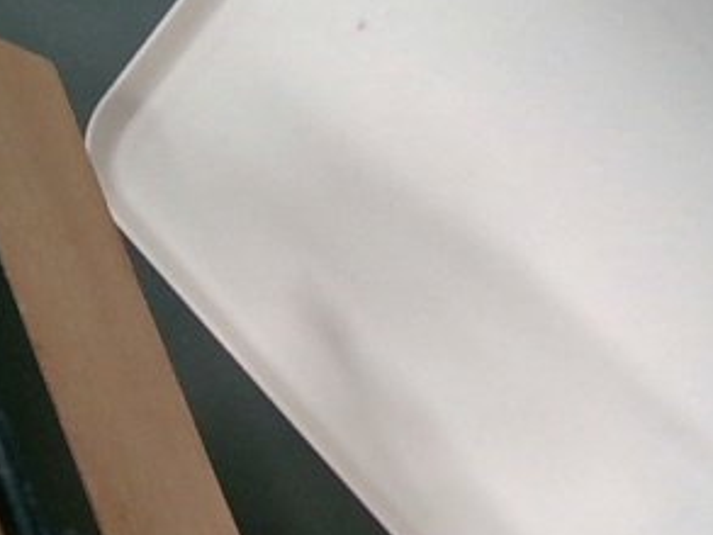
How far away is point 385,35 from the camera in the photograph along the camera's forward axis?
1.327 ft

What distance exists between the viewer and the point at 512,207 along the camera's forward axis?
0.379m

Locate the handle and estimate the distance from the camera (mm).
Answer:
(15, 470), 121 mm

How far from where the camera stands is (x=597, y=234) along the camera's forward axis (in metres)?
0.366

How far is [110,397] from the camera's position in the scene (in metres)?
0.216

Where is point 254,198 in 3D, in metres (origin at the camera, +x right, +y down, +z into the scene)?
(-0.044, -0.030, 0.422)

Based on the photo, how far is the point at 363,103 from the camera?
406 mm

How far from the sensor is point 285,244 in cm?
41.5

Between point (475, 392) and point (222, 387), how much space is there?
0.115 m

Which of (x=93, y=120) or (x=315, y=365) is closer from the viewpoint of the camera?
(x=315, y=365)

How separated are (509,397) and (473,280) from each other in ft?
0.164

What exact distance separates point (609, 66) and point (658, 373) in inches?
4.82

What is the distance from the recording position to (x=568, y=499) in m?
0.362

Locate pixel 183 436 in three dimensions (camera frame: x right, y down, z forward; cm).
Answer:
(-4.2, 4.2, 23.5)

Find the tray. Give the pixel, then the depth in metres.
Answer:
[670,300], 0.353 metres

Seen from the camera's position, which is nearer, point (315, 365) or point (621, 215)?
point (621, 215)

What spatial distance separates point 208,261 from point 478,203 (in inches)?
4.96

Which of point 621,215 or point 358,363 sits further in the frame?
point 358,363

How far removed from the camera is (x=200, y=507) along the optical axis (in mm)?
227
